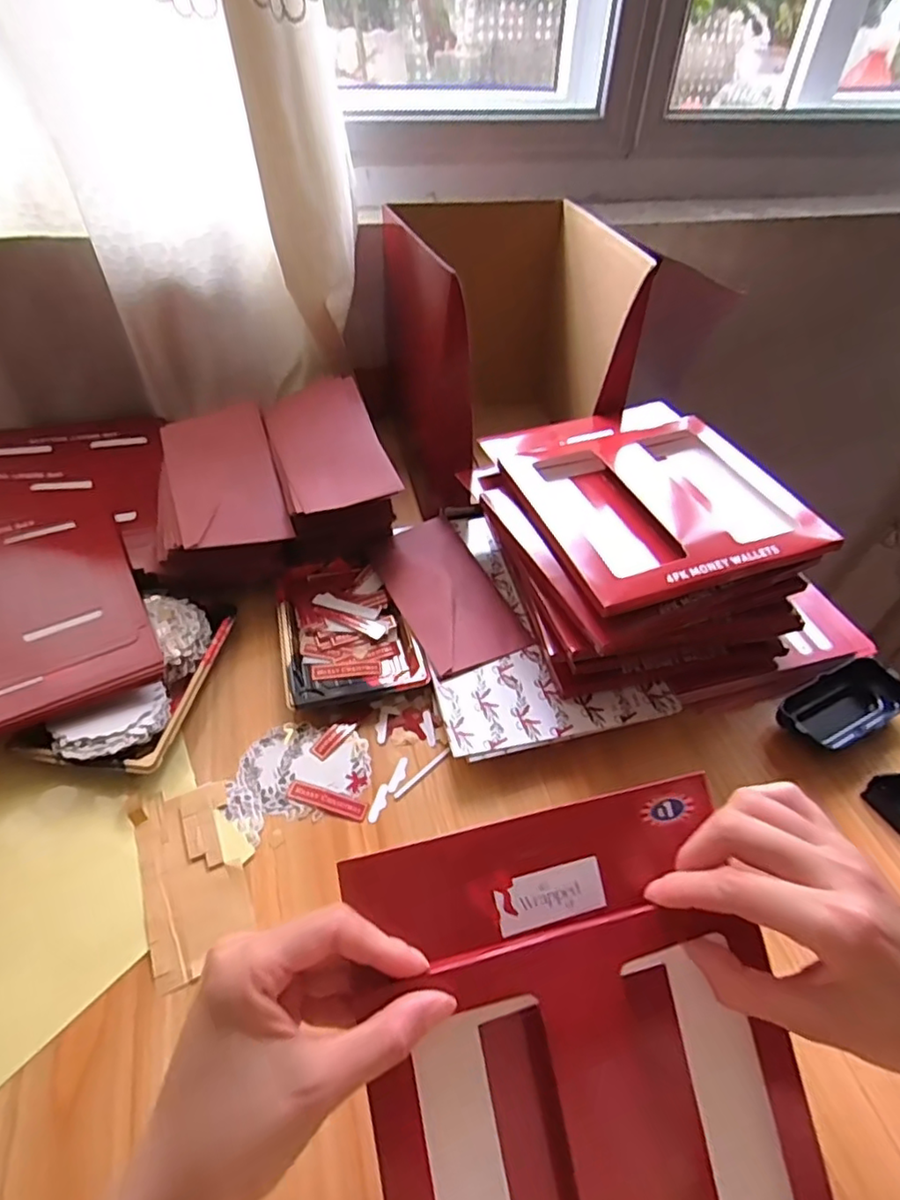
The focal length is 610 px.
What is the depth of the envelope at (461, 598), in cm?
56.3
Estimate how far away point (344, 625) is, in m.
0.531
